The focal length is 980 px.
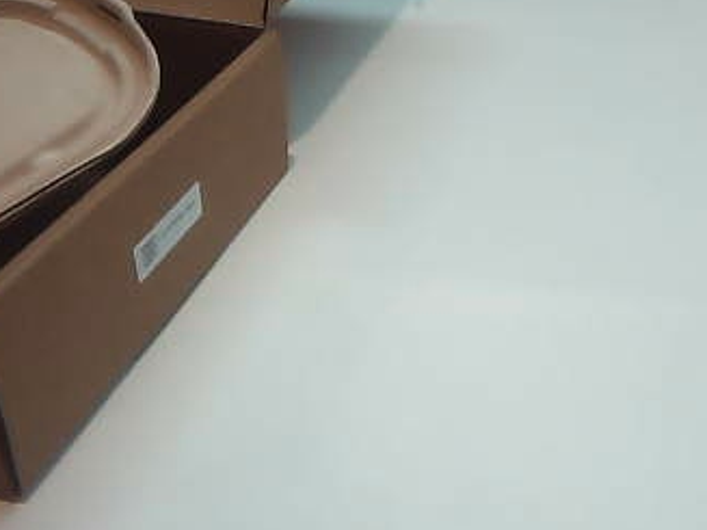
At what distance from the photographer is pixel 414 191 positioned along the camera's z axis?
400 mm

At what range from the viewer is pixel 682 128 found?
43.8 cm

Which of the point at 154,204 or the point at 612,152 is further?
the point at 612,152

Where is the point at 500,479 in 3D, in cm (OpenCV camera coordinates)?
(4.1, 6.1, 27.5)

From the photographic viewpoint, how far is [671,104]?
18.02 inches

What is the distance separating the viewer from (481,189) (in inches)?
15.75

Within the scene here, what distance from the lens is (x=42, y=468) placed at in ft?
0.93

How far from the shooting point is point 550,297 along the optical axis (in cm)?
34.1

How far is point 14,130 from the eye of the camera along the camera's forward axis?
1.169 feet

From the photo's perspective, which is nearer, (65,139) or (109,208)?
(109,208)

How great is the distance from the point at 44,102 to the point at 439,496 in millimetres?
203

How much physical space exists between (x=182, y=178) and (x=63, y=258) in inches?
2.51

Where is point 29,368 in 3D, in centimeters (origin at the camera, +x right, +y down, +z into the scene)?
(-8.3, 2.7, 26.7)

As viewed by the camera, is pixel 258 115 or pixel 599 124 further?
pixel 599 124

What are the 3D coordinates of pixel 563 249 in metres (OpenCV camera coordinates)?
(0.079, -0.006, 0.364)

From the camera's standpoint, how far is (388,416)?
296 millimetres

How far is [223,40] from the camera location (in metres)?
0.38

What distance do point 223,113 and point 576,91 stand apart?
19.9 cm

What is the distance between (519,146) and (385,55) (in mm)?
113

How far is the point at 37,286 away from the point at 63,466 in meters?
0.06

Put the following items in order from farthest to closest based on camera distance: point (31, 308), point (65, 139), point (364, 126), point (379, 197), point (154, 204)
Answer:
point (364, 126) → point (379, 197) → point (65, 139) → point (154, 204) → point (31, 308)

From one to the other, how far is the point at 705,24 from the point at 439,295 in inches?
11.51

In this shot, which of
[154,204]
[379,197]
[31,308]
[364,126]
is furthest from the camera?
[364,126]
